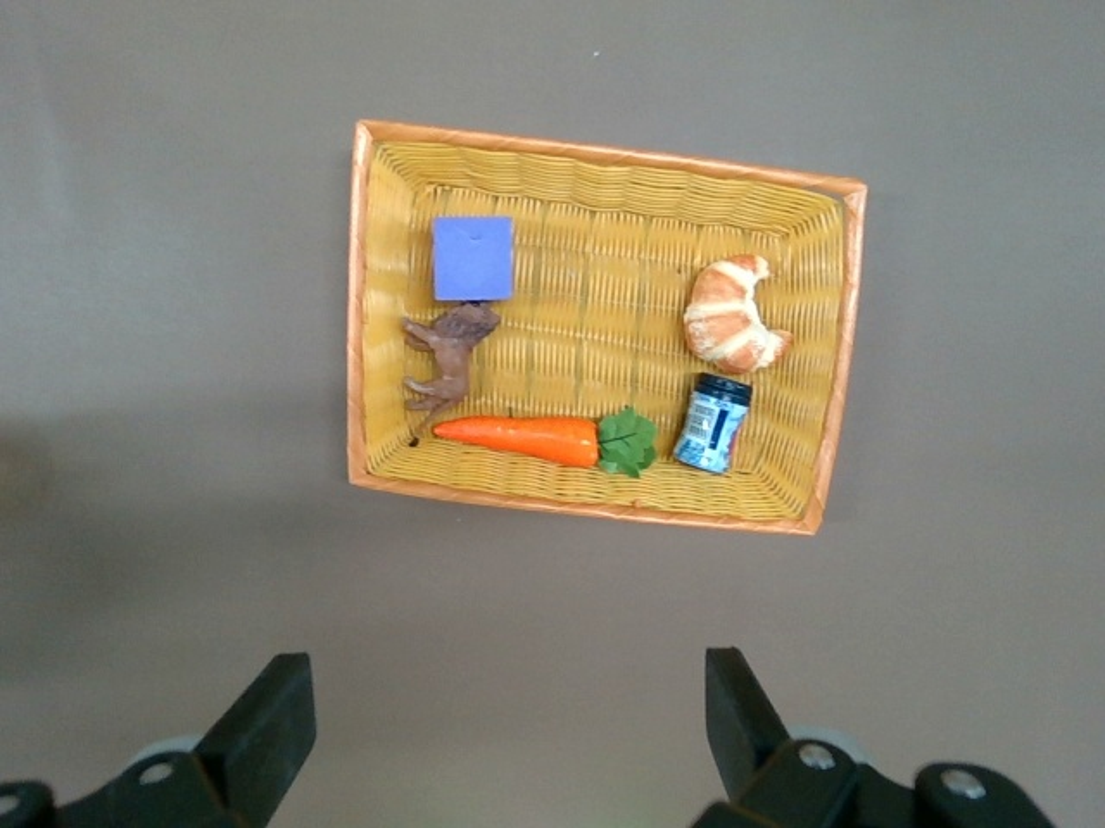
<question>Looking at the yellow basket, how wide is it? Tell me briefly.</question>
<answer>Somewhere near 27.7 centimetres.</answer>
<question>how big is the yellow basket lengthwise
Tell me briefly.</question>
<answer>Roughly 39.0 centimetres.</answer>
